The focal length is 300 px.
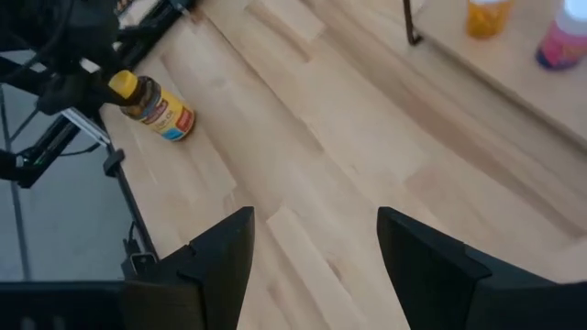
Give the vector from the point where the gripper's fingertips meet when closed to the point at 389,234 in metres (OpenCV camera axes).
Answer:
(0.021, 0.003, -0.013)

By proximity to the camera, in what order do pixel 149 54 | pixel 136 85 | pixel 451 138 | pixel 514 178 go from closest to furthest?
pixel 514 178
pixel 451 138
pixel 136 85
pixel 149 54

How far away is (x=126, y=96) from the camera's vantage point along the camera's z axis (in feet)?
1.47

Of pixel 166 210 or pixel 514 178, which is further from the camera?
pixel 166 210

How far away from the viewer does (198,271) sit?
61mm

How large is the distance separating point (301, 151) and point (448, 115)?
0.652ft

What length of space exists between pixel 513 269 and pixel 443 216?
0.31 metres

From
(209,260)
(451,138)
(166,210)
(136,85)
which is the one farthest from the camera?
(166,210)

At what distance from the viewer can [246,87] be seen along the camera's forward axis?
1.693 ft

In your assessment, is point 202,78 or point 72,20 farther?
point 202,78

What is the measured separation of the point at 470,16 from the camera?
307 millimetres

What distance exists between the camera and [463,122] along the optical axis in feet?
1.17

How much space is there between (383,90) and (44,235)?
9.132ft

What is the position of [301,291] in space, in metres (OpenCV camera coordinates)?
(0.014, 0.164, 0.389)

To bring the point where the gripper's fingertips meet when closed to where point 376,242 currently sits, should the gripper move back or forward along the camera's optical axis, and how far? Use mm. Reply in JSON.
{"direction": "forward", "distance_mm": 256}

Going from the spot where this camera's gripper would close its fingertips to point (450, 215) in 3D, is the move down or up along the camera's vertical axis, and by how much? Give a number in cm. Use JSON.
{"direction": "down", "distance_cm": 3.7}

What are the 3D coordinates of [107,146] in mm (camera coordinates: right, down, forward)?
(-401, -47, 645)

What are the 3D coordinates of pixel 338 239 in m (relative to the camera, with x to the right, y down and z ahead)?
(0.063, 0.094, 0.385)

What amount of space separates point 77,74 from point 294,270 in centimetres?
37.2

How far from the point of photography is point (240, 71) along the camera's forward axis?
1.740 ft

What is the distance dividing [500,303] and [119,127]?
2.394 ft

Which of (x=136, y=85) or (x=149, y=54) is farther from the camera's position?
(x=149, y=54)

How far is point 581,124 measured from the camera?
0.27 meters

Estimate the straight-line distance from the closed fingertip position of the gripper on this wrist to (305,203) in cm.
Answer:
30.9

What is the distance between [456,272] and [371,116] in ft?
1.19

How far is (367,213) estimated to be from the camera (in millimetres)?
378

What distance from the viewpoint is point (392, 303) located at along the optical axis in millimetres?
341
